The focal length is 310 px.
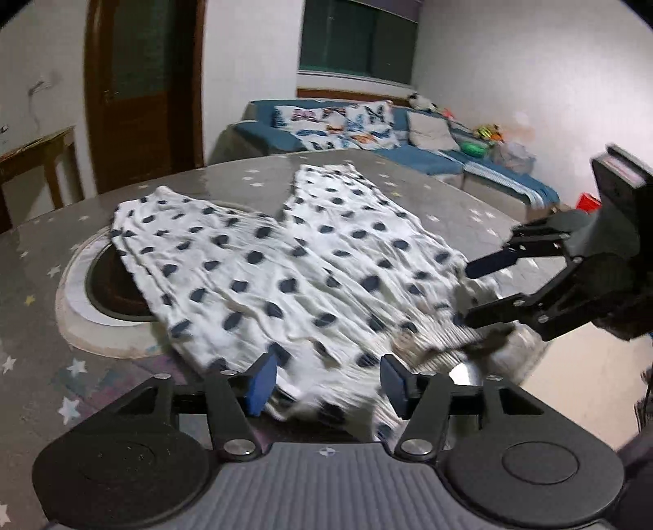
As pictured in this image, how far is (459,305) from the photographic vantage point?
277 millimetres

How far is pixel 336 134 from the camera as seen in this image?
2207 mm

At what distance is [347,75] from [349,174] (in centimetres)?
292.8

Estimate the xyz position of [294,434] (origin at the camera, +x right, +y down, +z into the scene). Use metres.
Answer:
(-0.022, 0.100, 0.183)

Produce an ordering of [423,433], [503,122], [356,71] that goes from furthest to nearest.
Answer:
[356,71] > [503,122] > [423,433]

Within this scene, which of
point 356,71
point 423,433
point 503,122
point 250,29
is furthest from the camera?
point 356,71

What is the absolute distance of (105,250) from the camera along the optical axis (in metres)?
0.336

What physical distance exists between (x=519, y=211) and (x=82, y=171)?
135.80 inches

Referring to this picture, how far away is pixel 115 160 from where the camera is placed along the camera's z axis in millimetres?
1821

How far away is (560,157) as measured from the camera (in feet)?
6.940

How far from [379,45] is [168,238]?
3.824 metres

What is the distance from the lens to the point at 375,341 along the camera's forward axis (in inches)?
9.36

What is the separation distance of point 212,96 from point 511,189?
8.260 feet

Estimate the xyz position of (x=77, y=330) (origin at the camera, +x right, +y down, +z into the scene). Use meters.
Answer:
(-0.249, 0.046, 0.223)

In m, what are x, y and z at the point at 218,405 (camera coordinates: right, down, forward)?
(-0.030, 0.034, 0.076)

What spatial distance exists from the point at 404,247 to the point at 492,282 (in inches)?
4.58

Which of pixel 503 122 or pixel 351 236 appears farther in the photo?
pixel 503 122

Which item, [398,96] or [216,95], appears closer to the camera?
[216,95]

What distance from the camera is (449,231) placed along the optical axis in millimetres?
438

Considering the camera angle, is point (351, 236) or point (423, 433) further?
point (351, 236)

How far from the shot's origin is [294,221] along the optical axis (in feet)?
1.296

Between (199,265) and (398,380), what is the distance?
10.97 inches

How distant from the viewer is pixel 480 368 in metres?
0.235
